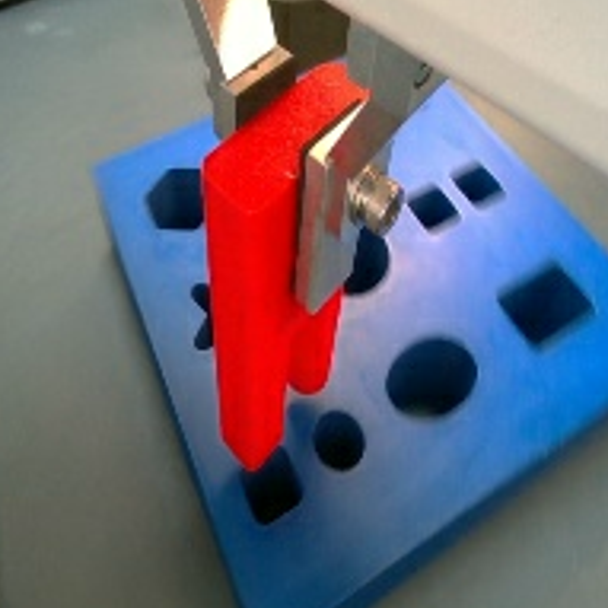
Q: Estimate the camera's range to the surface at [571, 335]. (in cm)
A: It's about 25.1 centimetres away.
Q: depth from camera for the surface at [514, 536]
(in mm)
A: Roughly 252 millimetres.
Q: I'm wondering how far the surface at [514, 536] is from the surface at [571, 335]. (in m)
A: About 0.078 metres.
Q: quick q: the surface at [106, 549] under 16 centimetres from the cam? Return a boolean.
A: False
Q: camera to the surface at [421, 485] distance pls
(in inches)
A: The surface at [421, 485] sits about 8.2 inches away.
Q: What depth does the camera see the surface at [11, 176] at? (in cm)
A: The camera is 35.6 centimetres from the surface at [11, 176].
